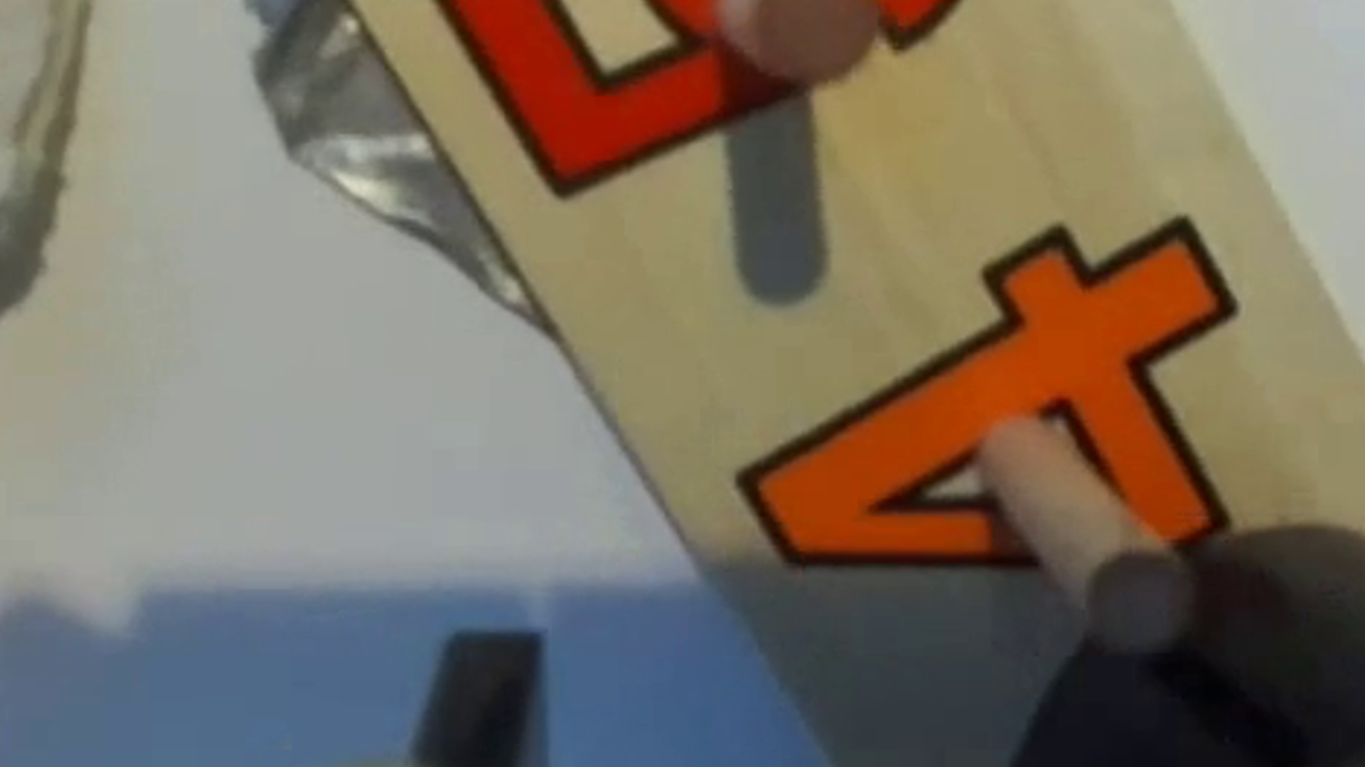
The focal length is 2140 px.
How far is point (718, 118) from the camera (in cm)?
16.1
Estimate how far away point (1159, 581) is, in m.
0.156
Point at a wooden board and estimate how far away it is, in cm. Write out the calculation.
Position in the image: (873, 263)
Endpoints: (688, 542), (1266, 189)
Span in pixels = sqrt((1266 - 688)^2 + (542 - 189)^2) = 677 px
Physical span: about 5.3 cm
Distance = focal length * physical span / span in pixels = 2140 * 5.3 / 677 = 16.8 cm
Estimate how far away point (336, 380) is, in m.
0.182
